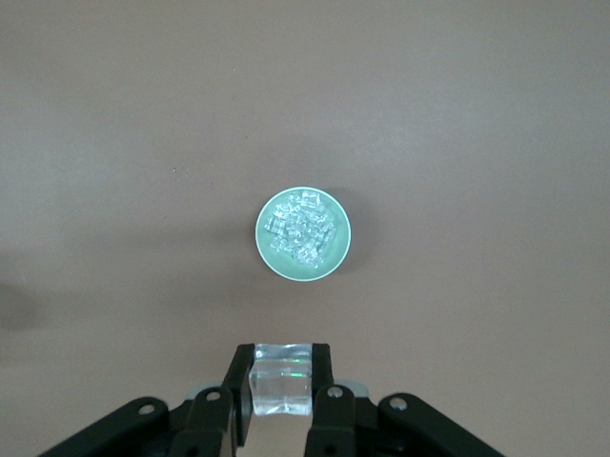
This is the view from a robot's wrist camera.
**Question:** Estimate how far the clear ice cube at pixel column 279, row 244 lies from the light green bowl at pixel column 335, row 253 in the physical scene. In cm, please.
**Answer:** 8.4

